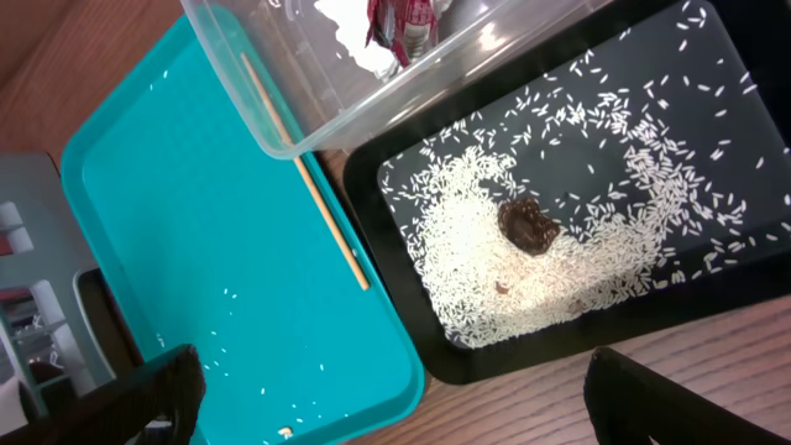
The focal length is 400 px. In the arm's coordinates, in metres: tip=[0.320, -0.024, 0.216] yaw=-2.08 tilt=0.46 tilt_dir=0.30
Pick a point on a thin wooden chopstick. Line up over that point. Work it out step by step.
Thin wooden chopstick: pixel (305, 178)
Spot straight below the gripper: (493, 235)
Gap right in the image ≈ -0.159 m
Gap up in the image ≈ 0.041 m
Image right, in the arm's axes = (cos(yaw), sin(yaw)) = (cos(-2.08), sin(-2.08)) = (-0.487, -0.873)
Image up, in the arm's axes = (-sin(yaw), cos(yaw)) = (0.873, -0.487)
Move = gap right * image right + gap up * image up = -0.159 * (-0.487, -0.873) + 0.041 * (0.873, -0.487) = (0.113, 0.119) m
New position = tip + move = (0.320, -0.024) + (0.113, 0.119) = (0.433, 0.095) m
Distance to move = sqrt(0.113^2 + 0.119^2) = 0.164 m
Lined up already (within 0.02 m)? 0.164 >= 0.02, so no
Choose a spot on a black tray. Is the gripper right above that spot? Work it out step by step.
Black tray: pixel (757, 20)
Spot straight below the gripper: (493, 235)
Gap right in the image ≈ 0.144 m
Gap up in the image ≈ 0.134 m
Image right, in the arm's axes = (cos(yaw), sin(yaw)) = (cos(-2.08), sin(-2.08)) = (-0.487, -0.873)
Image up, in the arm's axes = (-sin(yaw), cos(yaw)) = (0.873, -0.487)
Move = gap right * image right + gap up * image up = 0.144 * (-0.487, -0.873) + 0.134 * (0.873, -0.487) = (0.047, -0.191) m
New position = tip + move = (0.320, -0.024) + (0.047, -0.191) = (0.367, -0.215) m
Distance to move = sqrt(0.047^2 + (-0.191)^2) = 0.197 m
Lined up (within 0.02 m)? 0.197 >= 0.02, so no
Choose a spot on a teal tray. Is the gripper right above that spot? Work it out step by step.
Teal tray: pixel (226, 270)
Spot straight below the gripper: (493, 235)
Gap right in the image ≈ -0.257 m
Gap up in the image ≈ -0.051 m
Image right, in the arm's axes = (cos(yaw), sin(yaw)) = (cos(-2.08), sin(-2.08)) = (-0.487, -0.873)
Image up, in the arm's axes = (-sin(yaw), cos(yaw)) = (0.873, -0.487)
Move = gap right * image right + gap up * image up = -0.257 * (-0.487, -0.873) + (-0.051) * (0.873, -0.487) = (0.081, 0.249) m
New position = tip + move = (0.320, -0.024) + (0.081, 0.249) = (0.401, 0.225) m
Distance to move = sqrt(0.081^2 + 0.249^2) = 0.262 m
Lined up (within 0.02 m)? 0.262 >= 0.02, so no
